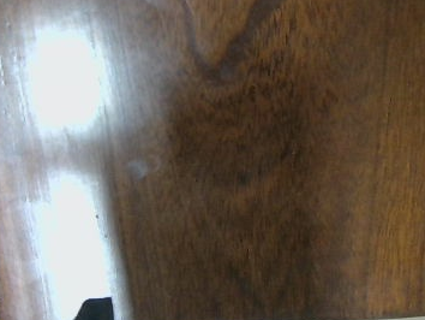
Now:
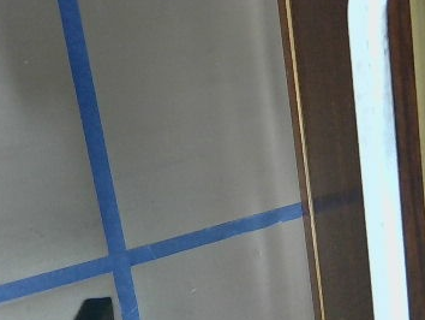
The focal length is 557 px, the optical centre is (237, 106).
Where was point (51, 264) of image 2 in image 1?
out of view
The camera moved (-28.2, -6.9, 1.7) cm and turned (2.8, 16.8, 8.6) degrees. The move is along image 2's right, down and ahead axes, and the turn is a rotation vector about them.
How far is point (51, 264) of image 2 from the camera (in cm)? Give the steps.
Same point in image 1: out of view, so can't triangulate
Depth ≈ 30.9 cm
